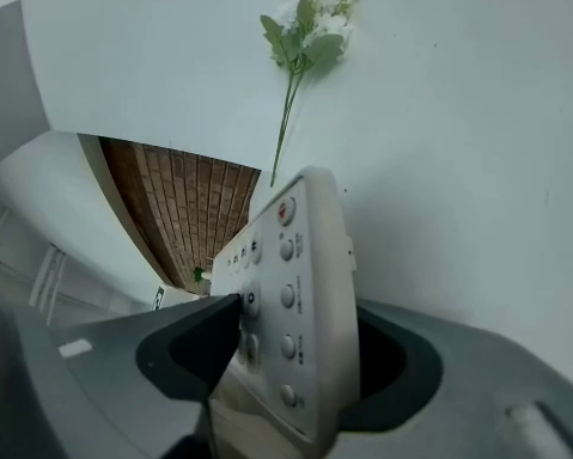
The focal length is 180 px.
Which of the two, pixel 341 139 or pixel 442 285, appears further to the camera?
pixel 341 139

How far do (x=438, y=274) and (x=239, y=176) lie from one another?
77.7 cm

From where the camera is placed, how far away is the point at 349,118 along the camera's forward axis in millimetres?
120

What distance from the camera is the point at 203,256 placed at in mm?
1491

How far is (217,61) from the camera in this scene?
0.773 ft

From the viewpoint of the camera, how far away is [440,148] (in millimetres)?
56

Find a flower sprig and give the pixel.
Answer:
(309, 26)

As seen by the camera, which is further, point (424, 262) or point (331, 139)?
point (331, 139)

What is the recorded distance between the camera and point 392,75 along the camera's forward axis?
0.253 ft

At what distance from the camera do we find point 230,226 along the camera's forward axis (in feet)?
3.590

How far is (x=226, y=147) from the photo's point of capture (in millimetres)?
412

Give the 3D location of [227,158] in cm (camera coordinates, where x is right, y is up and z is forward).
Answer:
(-15.7, 18.6, 44.1)

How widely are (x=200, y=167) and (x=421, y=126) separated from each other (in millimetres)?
782

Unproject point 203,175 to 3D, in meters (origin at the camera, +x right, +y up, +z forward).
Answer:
(-0.362, 0.232, 0.723)

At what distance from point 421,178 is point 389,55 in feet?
0.304

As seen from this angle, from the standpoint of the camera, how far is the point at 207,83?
0.883ft

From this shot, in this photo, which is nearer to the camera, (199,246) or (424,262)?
(424,262)

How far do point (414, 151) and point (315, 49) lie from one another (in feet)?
0.558

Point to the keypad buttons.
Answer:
(288, 297)
